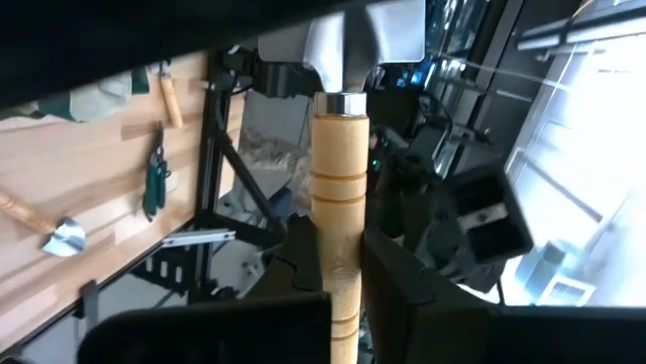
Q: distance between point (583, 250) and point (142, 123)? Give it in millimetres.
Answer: 2996 mm
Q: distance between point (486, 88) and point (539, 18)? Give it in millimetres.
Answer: 892 mm
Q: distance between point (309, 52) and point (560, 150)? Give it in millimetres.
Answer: 3937 mm
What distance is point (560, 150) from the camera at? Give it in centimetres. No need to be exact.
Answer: 323 cm
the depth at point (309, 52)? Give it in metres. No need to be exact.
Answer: 0.09 m
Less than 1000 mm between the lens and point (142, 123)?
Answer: yes
